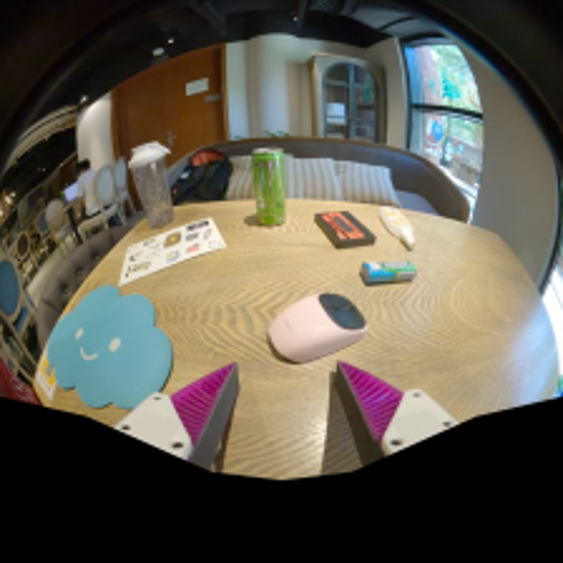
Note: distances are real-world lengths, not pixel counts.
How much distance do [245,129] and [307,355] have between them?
295.0 centimetres

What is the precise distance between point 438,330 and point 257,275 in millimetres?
262

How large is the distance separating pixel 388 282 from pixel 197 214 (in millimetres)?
454

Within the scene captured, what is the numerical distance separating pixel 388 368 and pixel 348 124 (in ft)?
8.504

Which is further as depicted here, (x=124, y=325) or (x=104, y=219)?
(x=104, y=219)

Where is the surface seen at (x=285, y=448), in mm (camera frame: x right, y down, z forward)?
(3, 140, 143)

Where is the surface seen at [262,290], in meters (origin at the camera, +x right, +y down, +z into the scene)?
(-0.026, 0.012, 0.292)

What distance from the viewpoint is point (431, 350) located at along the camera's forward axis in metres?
0.201

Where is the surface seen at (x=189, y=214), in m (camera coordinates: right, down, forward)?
(-0.236, -0.169, 0.511)

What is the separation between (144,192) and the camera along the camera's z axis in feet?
1.325

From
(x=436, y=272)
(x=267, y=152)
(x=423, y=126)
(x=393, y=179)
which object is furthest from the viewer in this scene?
(x=423, y=126)

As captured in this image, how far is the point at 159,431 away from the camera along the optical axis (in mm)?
64

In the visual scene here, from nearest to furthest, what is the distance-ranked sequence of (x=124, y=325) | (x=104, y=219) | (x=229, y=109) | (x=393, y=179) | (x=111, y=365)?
(x=111, y=365) < (x=124, y=325) < (x=393, y=179) < (x=104, y=219) < (x=229, y=109)

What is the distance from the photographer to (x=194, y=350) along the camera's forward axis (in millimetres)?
222

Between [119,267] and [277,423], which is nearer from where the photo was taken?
[277,423]

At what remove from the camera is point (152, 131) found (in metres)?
2.177

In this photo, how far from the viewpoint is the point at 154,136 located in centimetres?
223.6

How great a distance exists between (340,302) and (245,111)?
9.670ft

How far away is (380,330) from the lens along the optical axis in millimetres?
231

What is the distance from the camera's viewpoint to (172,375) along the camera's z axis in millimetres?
196

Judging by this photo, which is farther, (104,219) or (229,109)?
(229,109)

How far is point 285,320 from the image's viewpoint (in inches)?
8.54

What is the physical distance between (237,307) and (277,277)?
0.245 ft
